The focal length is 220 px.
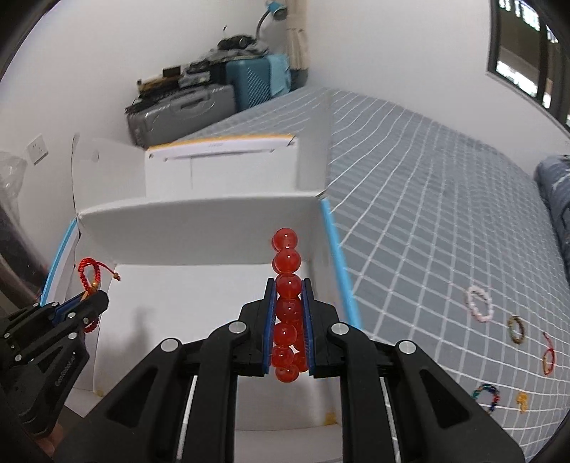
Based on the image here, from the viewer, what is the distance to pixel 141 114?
1.829ft

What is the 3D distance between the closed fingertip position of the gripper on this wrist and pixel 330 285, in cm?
7.4

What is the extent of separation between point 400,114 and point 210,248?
3.320 feet

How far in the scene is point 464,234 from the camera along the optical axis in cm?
38.2

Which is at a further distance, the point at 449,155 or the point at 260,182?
the point at 449,155

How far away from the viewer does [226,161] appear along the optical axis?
420 millimetres

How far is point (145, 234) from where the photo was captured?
239 millimetres

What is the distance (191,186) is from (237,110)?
666mm

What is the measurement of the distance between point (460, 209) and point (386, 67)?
2.769 feet

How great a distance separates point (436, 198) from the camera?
472mm

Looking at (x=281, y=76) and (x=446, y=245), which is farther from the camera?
(x=281, y=76)

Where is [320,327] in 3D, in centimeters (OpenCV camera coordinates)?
(1.1, 3.6, 7.6)

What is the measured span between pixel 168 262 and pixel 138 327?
0.109 m

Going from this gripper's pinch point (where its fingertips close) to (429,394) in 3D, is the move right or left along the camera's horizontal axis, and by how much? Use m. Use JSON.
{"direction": "right", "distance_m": 0.041}

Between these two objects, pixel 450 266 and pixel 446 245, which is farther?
pixel 446 245

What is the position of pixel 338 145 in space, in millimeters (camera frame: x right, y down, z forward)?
(146, -270, 634)

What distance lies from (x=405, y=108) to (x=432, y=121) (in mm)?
154

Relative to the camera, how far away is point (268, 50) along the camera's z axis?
2.806 feet

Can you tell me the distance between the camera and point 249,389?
0.192 metres

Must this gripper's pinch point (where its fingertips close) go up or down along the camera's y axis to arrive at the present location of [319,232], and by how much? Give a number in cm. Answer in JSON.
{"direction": "up", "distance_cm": 3.6}

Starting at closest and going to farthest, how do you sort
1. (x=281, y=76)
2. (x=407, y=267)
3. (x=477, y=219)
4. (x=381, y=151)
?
(x=407, y=267)
(x=477, y=219)
(x=381, y=151)
(x=281, y=76)

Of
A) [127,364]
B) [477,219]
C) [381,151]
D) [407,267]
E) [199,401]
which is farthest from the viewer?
[381,151]

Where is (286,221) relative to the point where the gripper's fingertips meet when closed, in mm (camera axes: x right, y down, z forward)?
(-6, -48, 116)

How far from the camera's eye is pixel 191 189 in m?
0.420

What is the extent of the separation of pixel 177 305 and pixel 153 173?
31.2 centimetres

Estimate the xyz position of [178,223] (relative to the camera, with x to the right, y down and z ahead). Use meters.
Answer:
(-0.132, -0.010, 0.233)

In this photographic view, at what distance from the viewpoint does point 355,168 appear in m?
0.535
